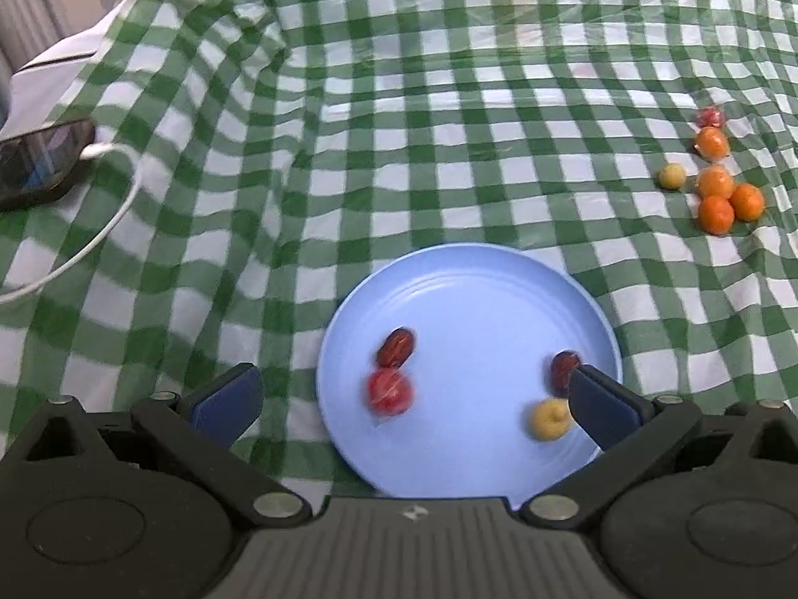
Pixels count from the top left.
Input: First claim: the small yellow fruit at (x=672, y=175) is closer to the camera than the pale yellow fruit at (x=550, y=418). Second claim: the pale yellow fruit at (x=550, y=418) is closer to the camera than the small yellow fruit at (x=672, y=175). Which should be rejected, the second claim or the first claim?
1) the second claim 2) the first claim
Output: 2
Input: To reach the black phone from the image centre, should the gripper move away from or towards the image's left edge?
1) away from 2) towards
Output: 2
Input: If the black phone tows the small yellow fruit at (x=672, y=175) behind it, which way is the pair heading in the image, left or right?
1) right 2) left
Output: 2
Input: If a robot mixed up left and right and fetched what it thought was the right one of the red fruit at (x=392, y=392) and the pale yellow fruit at (x=550, y=418) in this image, which would it bring, the red fruit at (x=392, y=392) or the pale yellow fruit at (x=550, y=418)?
1) the red fruit 2) the pale yellow fruit
Output: 1
Input: A mislabeled point sits on the red fruit at (x=392, y=392) although it was supposed to mark the small yellow fruit at (x=672, y=175). Is the mistake an offset to the left or right?
1) right 2) left
Output: 2
Input: Is it true that the small yellow fruit at (x=672, y=175) is closer to the camera than the black phone?
1) no 2) yes
Output: 1
